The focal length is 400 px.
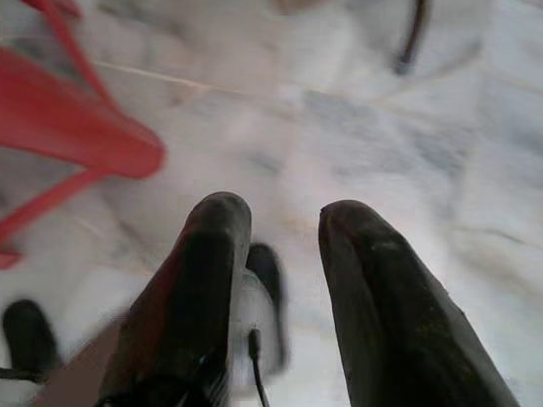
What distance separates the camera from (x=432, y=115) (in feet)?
2.086

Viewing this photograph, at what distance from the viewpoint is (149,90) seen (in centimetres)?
64.0

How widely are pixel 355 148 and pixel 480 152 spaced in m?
0.195

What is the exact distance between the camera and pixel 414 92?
636 mm

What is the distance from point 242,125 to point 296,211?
6.38 inches

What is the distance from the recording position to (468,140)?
0.636m

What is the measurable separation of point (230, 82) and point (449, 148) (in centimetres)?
36.2

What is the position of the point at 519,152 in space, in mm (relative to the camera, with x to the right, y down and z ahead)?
(386, -79, 635)

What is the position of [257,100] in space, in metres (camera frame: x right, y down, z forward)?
(-0.024, -0.165, 0.637)

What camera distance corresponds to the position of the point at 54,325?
2.072 feet

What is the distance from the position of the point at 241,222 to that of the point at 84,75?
529mm

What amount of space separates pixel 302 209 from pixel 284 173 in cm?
6.3

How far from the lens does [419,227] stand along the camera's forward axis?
0.634 metres

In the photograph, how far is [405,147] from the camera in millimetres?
635

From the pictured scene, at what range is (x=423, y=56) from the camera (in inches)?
25.09

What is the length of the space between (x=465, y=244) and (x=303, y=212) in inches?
10.02

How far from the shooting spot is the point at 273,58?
2.099 feet

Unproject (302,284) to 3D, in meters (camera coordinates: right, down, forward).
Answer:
(0.047, 0.126, 0.630)
